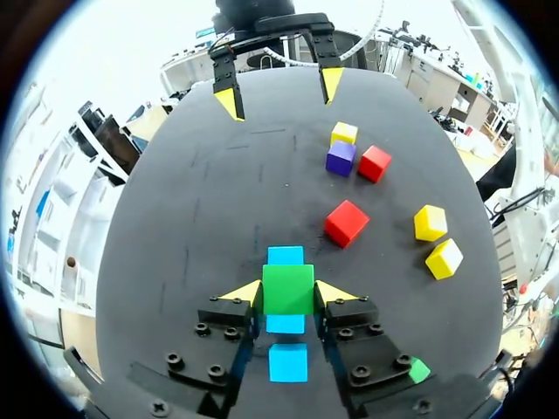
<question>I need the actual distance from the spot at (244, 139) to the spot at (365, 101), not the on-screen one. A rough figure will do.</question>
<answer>Approx. 27 centimetres</answer>
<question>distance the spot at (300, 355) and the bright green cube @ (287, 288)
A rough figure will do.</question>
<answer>Approx. 7 centimetres</answer>
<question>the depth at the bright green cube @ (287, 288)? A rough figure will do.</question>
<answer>Approx. 10 centimetres</answer>
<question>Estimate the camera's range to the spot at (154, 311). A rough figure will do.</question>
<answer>Approx. 16 centimetres</answer>
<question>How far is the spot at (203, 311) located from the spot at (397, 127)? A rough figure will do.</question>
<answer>Approx. 38 centimetres</answer>
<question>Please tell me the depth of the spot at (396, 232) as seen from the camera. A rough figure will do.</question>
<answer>Approx. 18 centimetres</answer>
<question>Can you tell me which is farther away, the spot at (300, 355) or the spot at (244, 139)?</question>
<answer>The spot at (244, 139)</answer>
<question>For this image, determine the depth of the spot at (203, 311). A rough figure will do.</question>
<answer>Approx. 6 centimetres</answer>
